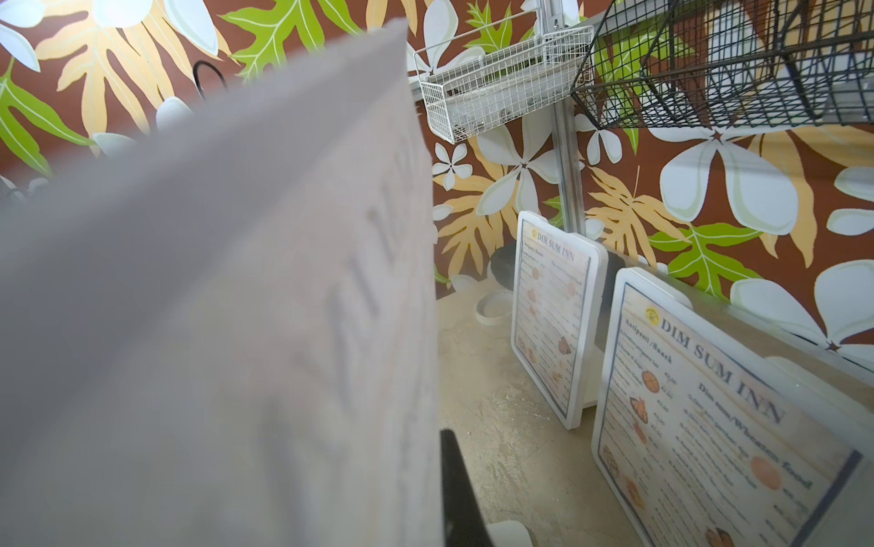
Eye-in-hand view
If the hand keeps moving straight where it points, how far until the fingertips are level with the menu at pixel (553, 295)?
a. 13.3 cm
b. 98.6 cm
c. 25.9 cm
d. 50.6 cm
c

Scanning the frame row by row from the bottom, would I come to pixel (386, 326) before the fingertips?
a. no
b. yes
a

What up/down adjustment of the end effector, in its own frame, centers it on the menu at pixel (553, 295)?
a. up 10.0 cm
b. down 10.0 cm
b

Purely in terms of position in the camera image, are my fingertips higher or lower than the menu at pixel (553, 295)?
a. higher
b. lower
b

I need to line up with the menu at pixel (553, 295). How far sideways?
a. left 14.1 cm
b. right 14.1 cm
b

